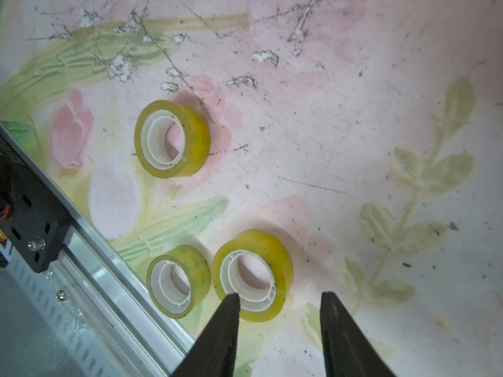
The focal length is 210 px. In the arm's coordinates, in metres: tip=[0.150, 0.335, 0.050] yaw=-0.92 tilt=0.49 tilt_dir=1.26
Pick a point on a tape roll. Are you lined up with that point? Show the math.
Tape roll: pixel (262, 303)
Going straight down, the gripper lands at: (293, 274)
Gap right in the picture ≈ -0.017 m
Gap up in the picture ≈ -0.017 m
Picture right, in the arm's axes = (cos(yaw), sin(yaw)) = (cos(-0.92), sin(-0.92)) = (0.606, -0.796)
Picture up, in the arm's axes = (-sin(yaw), cos(yaw)) = (0.796, 0.606)
Move = gap right × picture right + gap up × picture up = -0.017 × (0.606, -0.796) + (-0.017) × (0.796, 0.606) = (-0.024, 0.003) m
Goal = tip + move = (0.150, 0.335) + (-0.024, 0.003) = (0.126, 0.338) m
Distance to move = √((-0.024)² + 0.003²) = 0.024 m
Lined up (within 0.02 m)? 0.024 ≥ 0.02, so no
